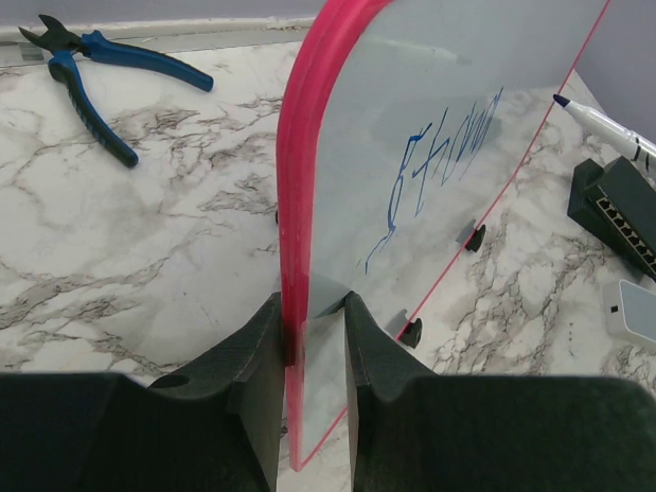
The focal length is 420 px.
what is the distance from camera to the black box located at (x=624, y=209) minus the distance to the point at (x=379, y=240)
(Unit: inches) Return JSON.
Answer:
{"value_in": 14.4}
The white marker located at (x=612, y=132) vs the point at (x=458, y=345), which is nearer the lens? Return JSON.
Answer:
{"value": "white marker located at (x=612, y=132)"}
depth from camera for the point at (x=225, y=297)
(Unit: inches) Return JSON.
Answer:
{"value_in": 13.1}
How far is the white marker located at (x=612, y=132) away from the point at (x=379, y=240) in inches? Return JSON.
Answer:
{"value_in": 4.6}
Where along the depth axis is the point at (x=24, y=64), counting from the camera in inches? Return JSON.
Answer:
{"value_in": 13.6}
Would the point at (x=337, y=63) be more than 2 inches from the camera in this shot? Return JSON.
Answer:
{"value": true}
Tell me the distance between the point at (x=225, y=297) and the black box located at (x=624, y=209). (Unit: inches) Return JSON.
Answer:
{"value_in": 19.6}
